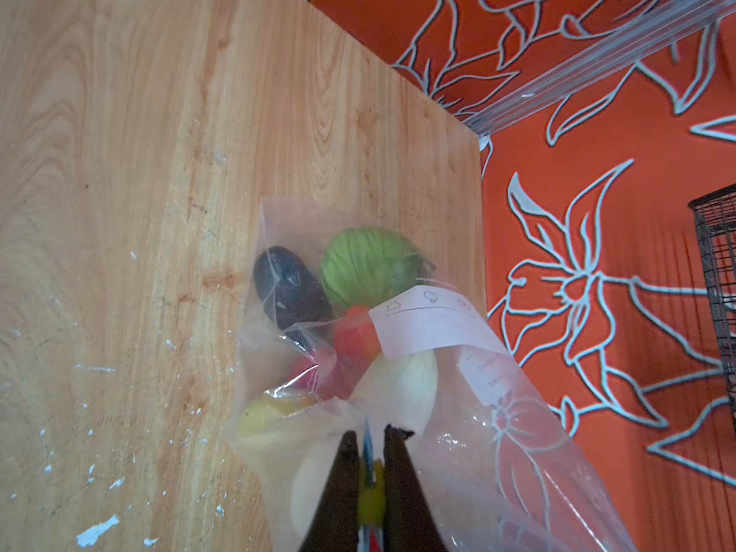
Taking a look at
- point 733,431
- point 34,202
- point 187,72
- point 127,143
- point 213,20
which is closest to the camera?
point 34,202

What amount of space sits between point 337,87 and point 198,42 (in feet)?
0.510

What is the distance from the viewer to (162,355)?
240 mm

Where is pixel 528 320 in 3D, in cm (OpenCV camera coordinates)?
(26.3, 6.7, 51.9)

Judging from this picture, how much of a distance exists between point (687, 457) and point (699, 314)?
0.154 m

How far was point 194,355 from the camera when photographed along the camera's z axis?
253 millimetres

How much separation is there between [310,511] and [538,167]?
1.888 feet

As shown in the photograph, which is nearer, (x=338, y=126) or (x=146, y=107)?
(x=146, y=107)

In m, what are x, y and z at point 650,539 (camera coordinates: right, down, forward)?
(0.333, 0.290, 0.379)

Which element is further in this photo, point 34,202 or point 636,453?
point 636,453

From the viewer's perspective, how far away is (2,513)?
0.603 feet

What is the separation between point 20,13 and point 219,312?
23.0 cm

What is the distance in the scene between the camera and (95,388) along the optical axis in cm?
21.4

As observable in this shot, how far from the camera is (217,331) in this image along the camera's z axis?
10.44 inches

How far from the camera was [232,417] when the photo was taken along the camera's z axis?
0.866 ft

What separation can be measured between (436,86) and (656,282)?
439mm

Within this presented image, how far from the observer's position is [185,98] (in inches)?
10.64

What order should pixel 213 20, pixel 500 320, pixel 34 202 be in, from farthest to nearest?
pixel 500 320, pixel 213 20, pixel 34 202

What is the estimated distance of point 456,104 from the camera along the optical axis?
1.966 feet

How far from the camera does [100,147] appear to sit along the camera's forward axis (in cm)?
22.9

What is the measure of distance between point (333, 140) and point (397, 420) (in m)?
0.302

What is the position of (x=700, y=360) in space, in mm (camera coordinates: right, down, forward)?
(385, 91, 365)

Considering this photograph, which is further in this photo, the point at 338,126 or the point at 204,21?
the point at 338,126
